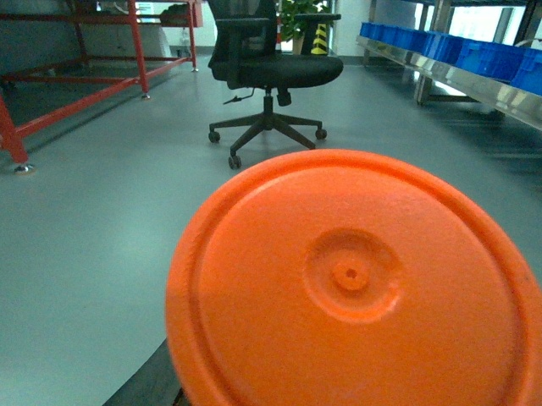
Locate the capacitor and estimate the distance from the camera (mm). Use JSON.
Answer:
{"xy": [356, 280], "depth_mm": 74}

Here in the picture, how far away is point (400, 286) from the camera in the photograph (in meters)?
0.075

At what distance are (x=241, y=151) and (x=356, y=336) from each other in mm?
1738

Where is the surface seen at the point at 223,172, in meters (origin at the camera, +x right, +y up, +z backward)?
(-0.243, 0.179, -1.539)

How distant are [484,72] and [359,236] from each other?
195.7 cm

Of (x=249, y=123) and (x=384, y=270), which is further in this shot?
(x=249, y=123)

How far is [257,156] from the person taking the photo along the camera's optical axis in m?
1.712

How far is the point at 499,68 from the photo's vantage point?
5.240 feet

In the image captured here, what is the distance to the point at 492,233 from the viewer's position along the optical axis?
0.075 meters

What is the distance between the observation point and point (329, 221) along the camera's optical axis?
0.262 feet

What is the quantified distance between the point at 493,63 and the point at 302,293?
196.9 cm

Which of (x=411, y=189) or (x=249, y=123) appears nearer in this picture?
(x=411, y=189)

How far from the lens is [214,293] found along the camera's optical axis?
2.98 inches

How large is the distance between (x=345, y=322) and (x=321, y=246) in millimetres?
17

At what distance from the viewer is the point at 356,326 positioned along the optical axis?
0.236 ft

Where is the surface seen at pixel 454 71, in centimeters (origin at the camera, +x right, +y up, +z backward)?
(96.2, 76.3, -182.9)

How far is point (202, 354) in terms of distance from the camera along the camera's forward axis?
0.232 feet
